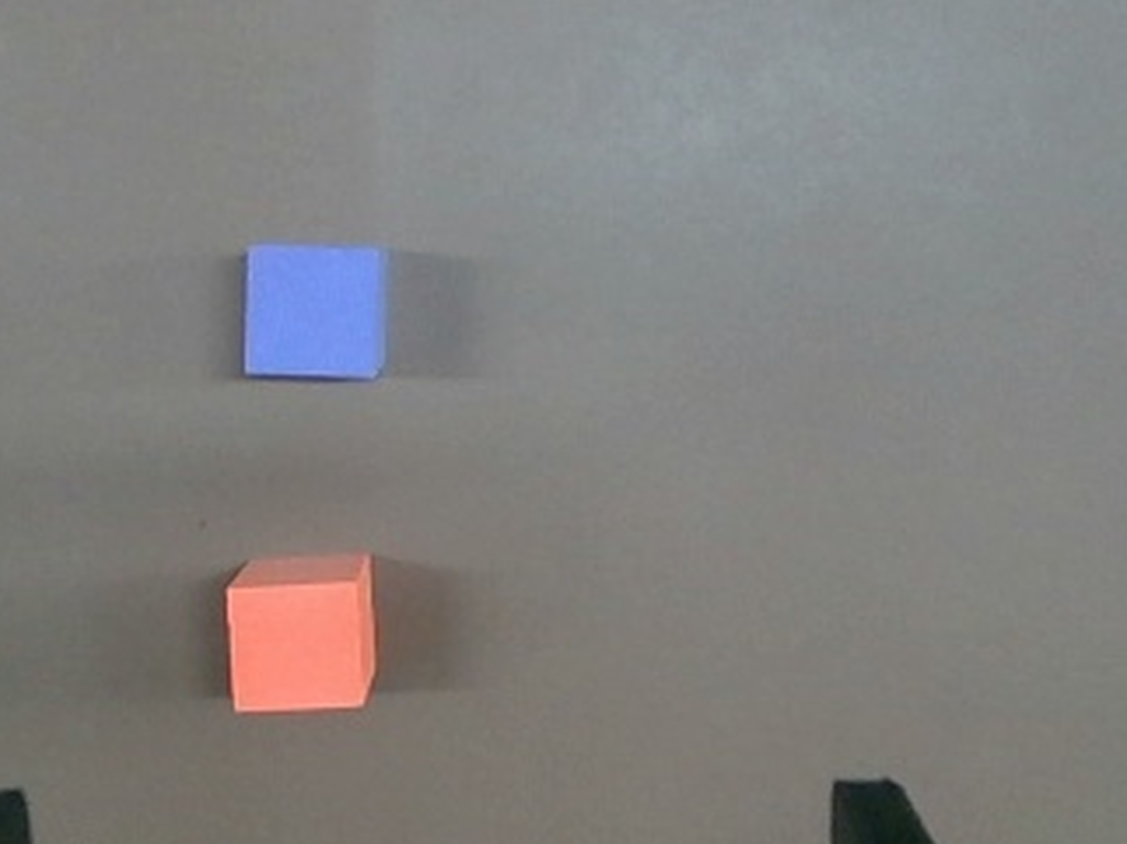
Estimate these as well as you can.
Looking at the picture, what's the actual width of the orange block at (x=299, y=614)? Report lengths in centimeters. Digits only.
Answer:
6.7
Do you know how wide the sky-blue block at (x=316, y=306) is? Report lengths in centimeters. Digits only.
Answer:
6.5
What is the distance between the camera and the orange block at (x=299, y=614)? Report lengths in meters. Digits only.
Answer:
0.644
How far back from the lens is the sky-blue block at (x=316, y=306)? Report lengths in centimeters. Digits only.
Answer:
63.2
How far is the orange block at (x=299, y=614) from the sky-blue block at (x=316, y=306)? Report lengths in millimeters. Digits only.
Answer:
147
